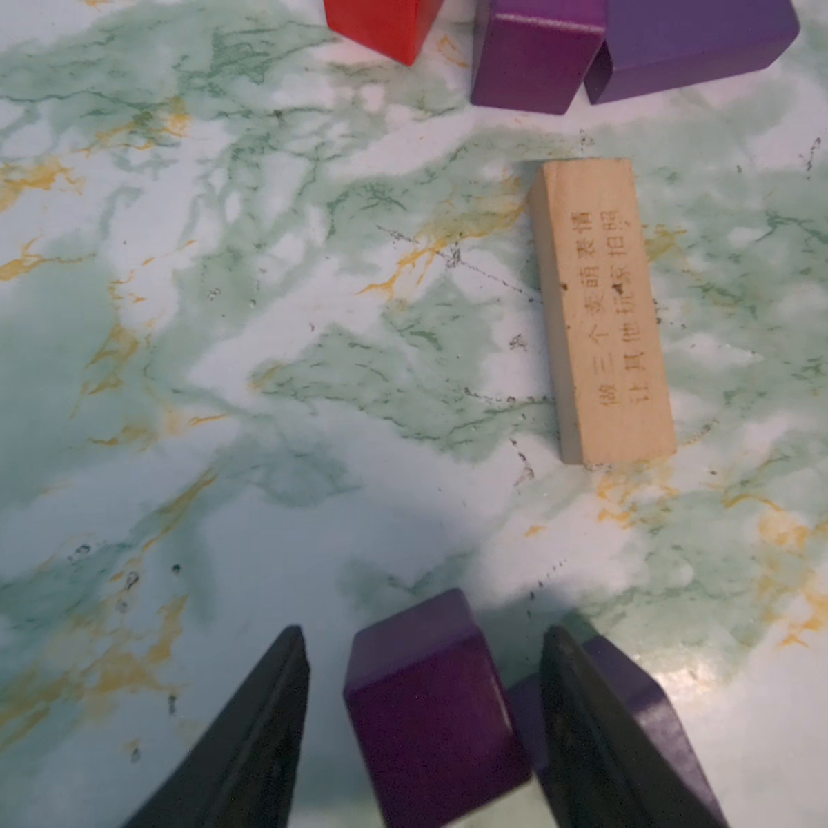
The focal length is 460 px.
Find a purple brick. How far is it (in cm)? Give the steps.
Position in the image: (431, 711)
Edge pixels: (357, 739), (502, 688)
Size in the image = √((502 − 357)² + (739 − 688)²) = 154 px
Real size ≈ 2.9 cm
Depth = focal length × real size ÷ size in the image = 460 × 2.9 ÷ 154 = 8.7 cm
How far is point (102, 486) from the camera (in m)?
0.119
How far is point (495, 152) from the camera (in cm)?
13.9
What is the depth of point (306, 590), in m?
0.120
